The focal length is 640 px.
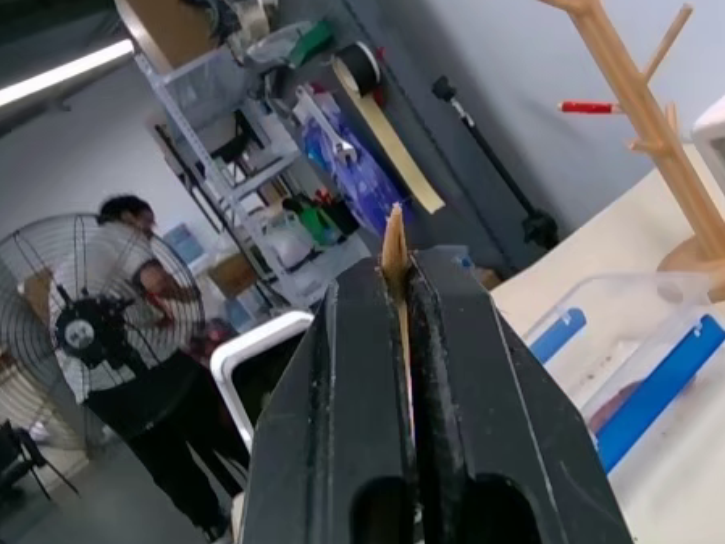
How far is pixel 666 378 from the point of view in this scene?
0.42 m

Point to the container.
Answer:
[630,355]

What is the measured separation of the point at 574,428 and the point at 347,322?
1.05 inches

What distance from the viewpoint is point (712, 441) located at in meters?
0.43

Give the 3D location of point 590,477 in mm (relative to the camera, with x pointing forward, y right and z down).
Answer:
(62, 22, 19)

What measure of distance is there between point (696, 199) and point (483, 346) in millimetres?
586

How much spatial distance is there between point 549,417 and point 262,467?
29 mm

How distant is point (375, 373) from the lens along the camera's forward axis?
0.07 meters

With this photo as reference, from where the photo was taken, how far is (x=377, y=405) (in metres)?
0.06

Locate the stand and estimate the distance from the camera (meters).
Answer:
(646, 115), 0.565 meters

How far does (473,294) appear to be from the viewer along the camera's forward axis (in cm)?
8.1

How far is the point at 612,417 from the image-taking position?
1.343ft

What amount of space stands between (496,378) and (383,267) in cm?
2.7

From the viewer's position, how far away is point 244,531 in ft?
0.19

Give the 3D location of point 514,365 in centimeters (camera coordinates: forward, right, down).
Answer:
(7.0, 1.7, 1.0)

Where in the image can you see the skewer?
(396, 265)

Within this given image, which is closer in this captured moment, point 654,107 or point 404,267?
point 404,267

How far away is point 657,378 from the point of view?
16.54 inches
